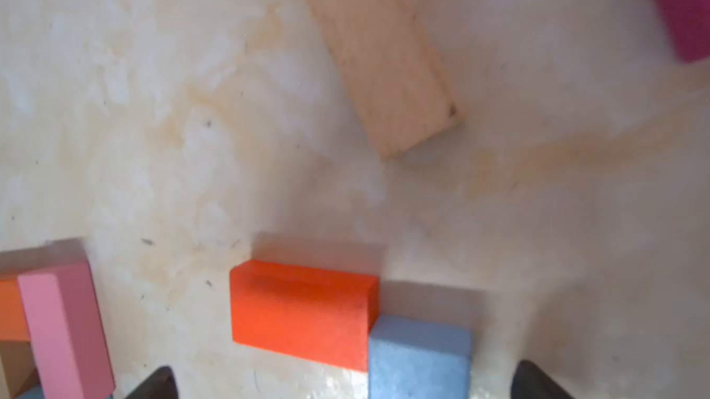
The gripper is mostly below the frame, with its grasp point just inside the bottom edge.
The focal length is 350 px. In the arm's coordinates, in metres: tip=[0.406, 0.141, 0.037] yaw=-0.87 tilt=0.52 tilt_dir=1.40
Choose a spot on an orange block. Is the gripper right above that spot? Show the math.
Orange block: at (304, 311)
Spot straight below the gripper: (355, 363)
Gap right in the picture: about -0.017 m
Gap up in the picture: about 0.013 m
Picture right, in the arm's axes = (cos(yaw), sin(yaw)) = (cos(-0.87), sin(-0.87)) = (0.645, -0.764)
Picture up, in the arm's axes = (-sin(yaw), cos(yaw)) = (0.764, 0.645)
Move = gap right * picture right + gap up * picture up = -0.017 * (0.645, -0.764) + 0.013 * (0.764, 0.645) = (-0.001, 0.021) m
Target = tip + move = (0.406, 0.141) + (-0.001, 0.021) = (0.405, 0.162) m
Distance to move = sqrt((-0.001)^2 + 0.021^2) = 0.021 m
Lined up (within 0.02 m)? 0.021 >= 0.02, so no
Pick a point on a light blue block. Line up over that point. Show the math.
Light blue block: at (420, 354)
Spot straight below the gripper: (355, 363)
Gap right in the picture: about 0.020 m
Gap up in the picture: about 0.008 m
Picture right, in the arm's axes = (cos(yaw), sin(yaw)) = (cos(-0.87), sin(-0.87)) = (0.645, -0.764)
Picture up, in the arm's axes = (-sin(yaw), cos(yaw)) = (0.764, 0.645)
Move = gap right * picture right + gap up * picture up = 0.020 * (0.645, -0.764) + 0.008 * (0.764, 0.645) = (0.019, -0.010) m
Target = tip + move = (0.406, 0.141) + (0.019, -0.010) = (0.425, 0.131) m
Distance to move = sqrt(0.019^2 + (-0.010)^2) = 0.021 m
Lined up already (within 0.02 m)? 0.021 >= 0.02, so no
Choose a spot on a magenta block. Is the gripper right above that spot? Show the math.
Magenta block: at (59, 294)
Spot straight below the gripper: (355, 363)
Gap right in the picture: about -0.134 m
Gap up in the picture: about 0.004 m
Picture right, in the arm's axes = (cos(yaw), sin(yaw)) = (cos(-0.87), sin(-0.87)) = (0.645, -0.764)
Picture up, in the arm's axes = (-sin(yaw), cos(yaw)) = (0.764, 0.645)
Move = gap right * picture right + gap up * picture up = -0.134 * (0.645, -0.764) + 0.004 * (0.764, 0.645) = (-0.083, 0.105) m
Target = tip + move = (0.406, 0.141) + (-0.083, 0.105) = (0.323, 0.246) m
Distance to move = sqrt((-0.083)^2 + 0.105^2) = 0.134 m
Lined up (within 0.02 m)? 0.134 >= 0.02, so no
